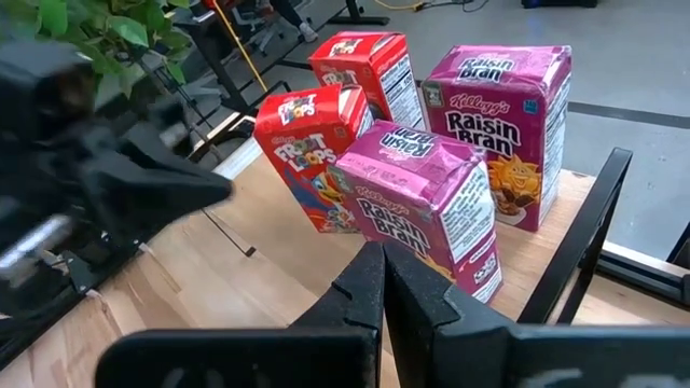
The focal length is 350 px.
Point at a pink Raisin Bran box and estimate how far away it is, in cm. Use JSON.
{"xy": [411, 174], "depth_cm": 15.8}
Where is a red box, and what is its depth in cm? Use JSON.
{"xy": [360, 58], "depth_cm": 25.9}
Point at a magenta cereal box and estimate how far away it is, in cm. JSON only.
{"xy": [494, 87], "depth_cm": 18.7}
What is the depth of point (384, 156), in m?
0.17
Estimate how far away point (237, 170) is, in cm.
43.8
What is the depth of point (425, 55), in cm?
244.7
